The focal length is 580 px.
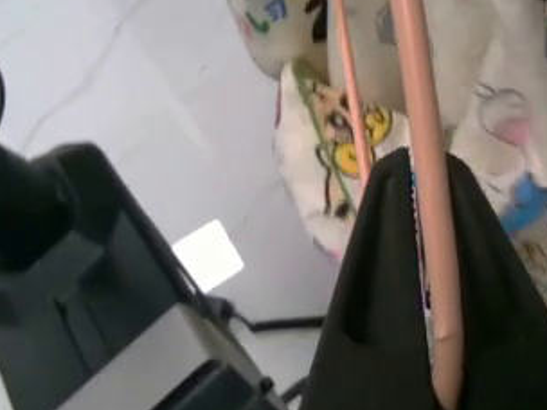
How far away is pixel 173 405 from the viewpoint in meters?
0.412

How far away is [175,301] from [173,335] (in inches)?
1.12

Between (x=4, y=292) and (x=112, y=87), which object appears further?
(x=112, y=87)

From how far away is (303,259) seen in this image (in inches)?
51.54

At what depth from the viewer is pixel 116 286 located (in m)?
0.477

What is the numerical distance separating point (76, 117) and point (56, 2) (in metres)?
0.597

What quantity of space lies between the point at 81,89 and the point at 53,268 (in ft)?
4.809

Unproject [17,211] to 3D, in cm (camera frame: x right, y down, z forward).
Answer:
(-19.3, 0.4, 47.7)

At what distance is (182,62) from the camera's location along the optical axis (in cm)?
177.7

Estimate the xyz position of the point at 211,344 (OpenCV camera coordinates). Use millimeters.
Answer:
(-42, 97, 425)

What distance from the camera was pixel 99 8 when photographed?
2.041 m

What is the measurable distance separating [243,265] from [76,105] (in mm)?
816

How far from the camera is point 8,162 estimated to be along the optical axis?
479mm

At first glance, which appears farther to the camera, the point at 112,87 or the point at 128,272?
the point at 112,87

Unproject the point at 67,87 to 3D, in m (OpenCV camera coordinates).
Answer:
(-0.619, -0.363, 1.868)

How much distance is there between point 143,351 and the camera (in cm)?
43.7

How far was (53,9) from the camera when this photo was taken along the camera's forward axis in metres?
2.115

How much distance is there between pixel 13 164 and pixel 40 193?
0.096 ft

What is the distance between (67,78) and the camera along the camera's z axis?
1.895 metres

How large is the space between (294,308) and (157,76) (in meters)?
0.885
